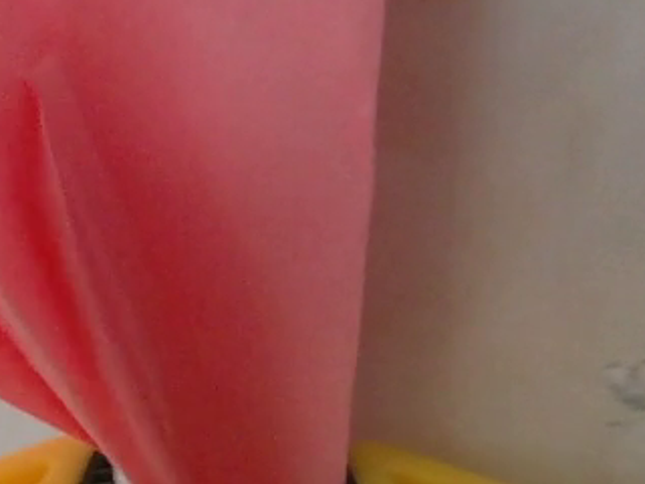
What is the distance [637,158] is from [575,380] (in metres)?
0.024

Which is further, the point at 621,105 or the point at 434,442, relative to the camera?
the point at 434,442

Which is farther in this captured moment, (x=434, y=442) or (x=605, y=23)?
(x=434, y=442)

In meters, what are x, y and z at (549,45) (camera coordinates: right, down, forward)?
(0.021, -0.019, 0.078)

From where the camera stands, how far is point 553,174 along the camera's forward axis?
3.21 inches

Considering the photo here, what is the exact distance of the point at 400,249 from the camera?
9.1 centimetres

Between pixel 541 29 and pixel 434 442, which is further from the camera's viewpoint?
pixel 434 442

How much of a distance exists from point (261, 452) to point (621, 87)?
0.167 ft

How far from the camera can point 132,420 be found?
0.271 feet

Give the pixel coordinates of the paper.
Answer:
[190, 101]

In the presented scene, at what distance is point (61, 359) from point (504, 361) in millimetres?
48

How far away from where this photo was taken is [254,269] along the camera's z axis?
0.084 m

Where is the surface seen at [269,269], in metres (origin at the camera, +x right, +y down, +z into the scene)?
(-0.006, 0.003, 0.084)

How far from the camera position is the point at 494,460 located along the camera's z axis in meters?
0.095

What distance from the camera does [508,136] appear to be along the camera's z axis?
0.082 m

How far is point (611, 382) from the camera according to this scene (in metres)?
0.086

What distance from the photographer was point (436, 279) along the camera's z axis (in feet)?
0.297

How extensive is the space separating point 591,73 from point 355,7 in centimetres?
2.3
